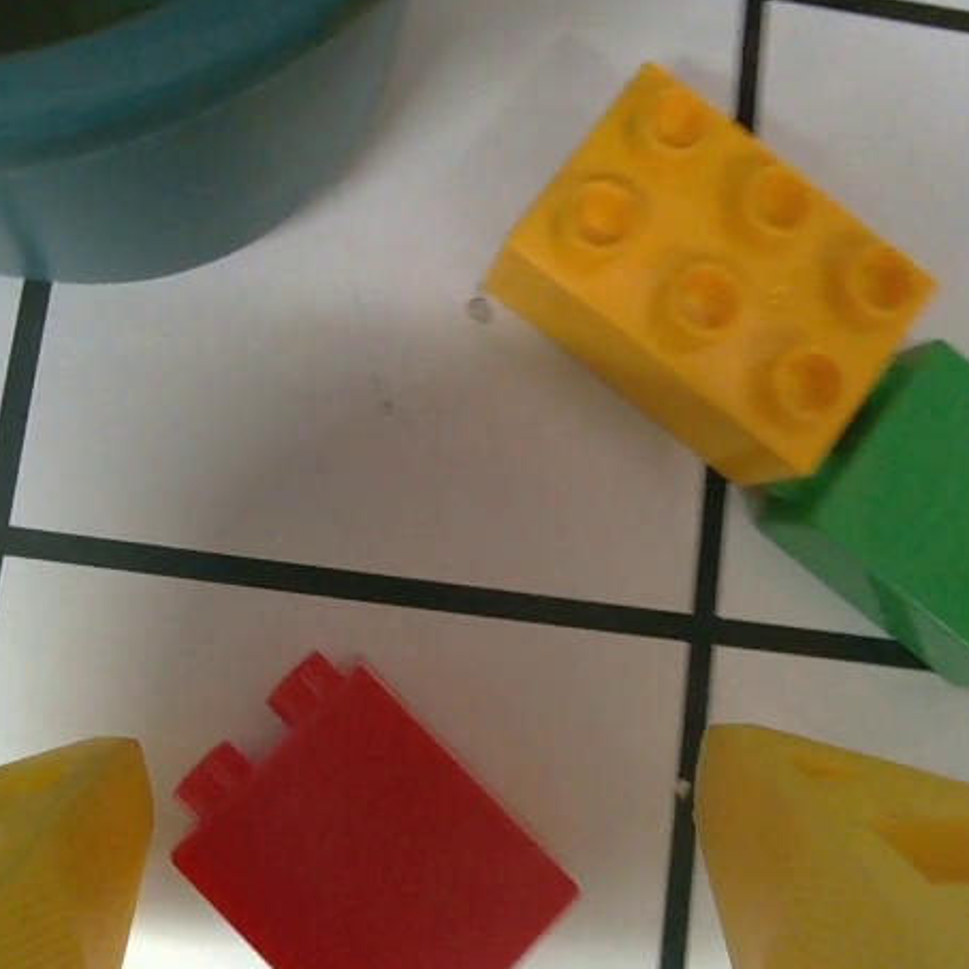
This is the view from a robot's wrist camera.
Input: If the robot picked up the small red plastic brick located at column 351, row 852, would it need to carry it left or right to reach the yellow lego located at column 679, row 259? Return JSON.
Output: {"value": "right"}
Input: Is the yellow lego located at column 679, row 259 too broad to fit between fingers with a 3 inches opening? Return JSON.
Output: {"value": false}
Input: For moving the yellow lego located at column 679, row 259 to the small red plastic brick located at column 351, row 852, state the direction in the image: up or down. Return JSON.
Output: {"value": "down"}
